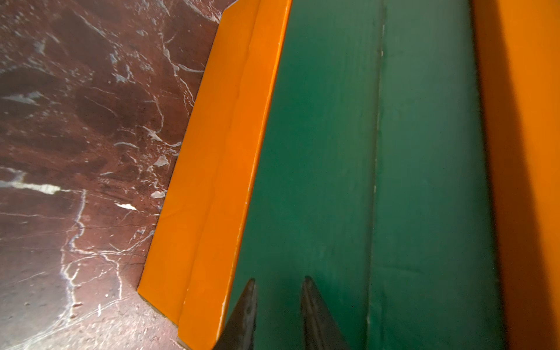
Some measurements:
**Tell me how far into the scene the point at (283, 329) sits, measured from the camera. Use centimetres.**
about 9.7cm

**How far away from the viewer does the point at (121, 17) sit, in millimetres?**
about 173mm

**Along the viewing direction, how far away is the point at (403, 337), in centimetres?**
about 7.3cm

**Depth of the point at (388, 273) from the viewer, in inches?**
about 3.2in

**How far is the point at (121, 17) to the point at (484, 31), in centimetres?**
about 25.7cm

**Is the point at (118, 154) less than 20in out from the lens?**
yes

